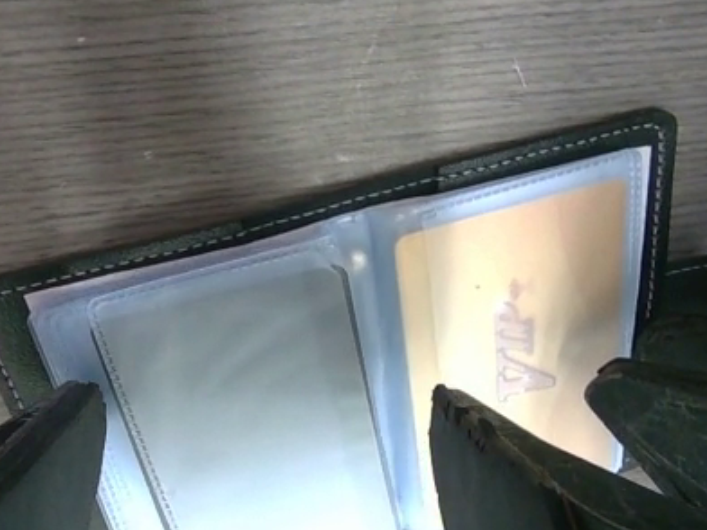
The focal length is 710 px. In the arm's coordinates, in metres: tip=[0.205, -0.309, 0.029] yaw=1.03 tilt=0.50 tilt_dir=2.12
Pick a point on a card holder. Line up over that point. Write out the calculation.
Card holder: at (269, 350)
Going straight down, the gripper lands at: (256, 385)
Offset right in the image ≈ 0.003 m
Offset up in the image ≈ 0.008 m
Image right, in the arm's axes = (cos(yaw), sin(yaw)) = (cos(1.03), sin(1.03)) = (0.515, 0.857)
Image up, in the arm's axes = (-sin(yaw), cos(yaw)) = (-0.857, 0.515)
Move = offset right × image right + offset up × image up = 0.003 × (0.515, 0.857) + 0.008 × (-0.857, 0.515) = (-0.005, 0.007) m
Target = tip + move = (0.205, -0.309) + (-0.005, 0.007) = (0.200, -0.302) m
Length of the move = √((-0.005)² + 0.007²) = 0.009 m
Lined up before the move (within 0.02 m)? 0.009 < 0.02, so yes
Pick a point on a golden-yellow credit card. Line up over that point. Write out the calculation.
Golden-yellow credit card: at (514, 291)
Going straight down, the gripper lands at: (256, 385)
Offset right in the image ≈ 0.061 m
Offset up in the image ≈ 0.017 m
Image right, in the arm's axes = (cos(yaw), sin(yaw)) = (cos(1.03), sin(1.03)) = (0.515, 0.857)
Image up, in the arm's axes = (-sin(yaw), cos(yaw)) = (-0.857, 0.515)
Move = offset right × image right + offset up × image up = 0.061 × (0.515, 0.857) + 0.017 × (-0.857, 0.515) = (0.017, 0.061) m
Target = tip + move = (0.205, -0.309) + (0.017, 0.061) = (0.222, -0.248) m
Length of the move = √(0.017² + 0.061²) = 0.063 m
Lined up before the move (within 0.02 m)? 0.063 ≥ 0.02, so no
